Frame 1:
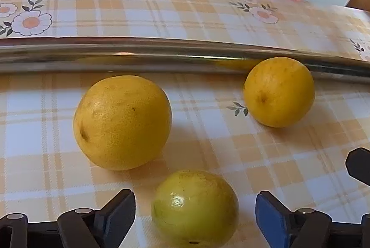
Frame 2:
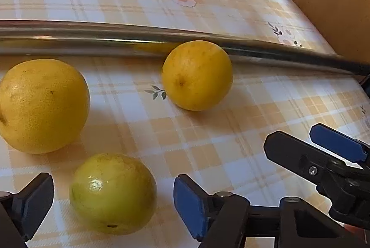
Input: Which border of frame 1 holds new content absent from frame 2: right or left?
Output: left
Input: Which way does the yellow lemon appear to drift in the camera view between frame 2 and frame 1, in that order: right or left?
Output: right
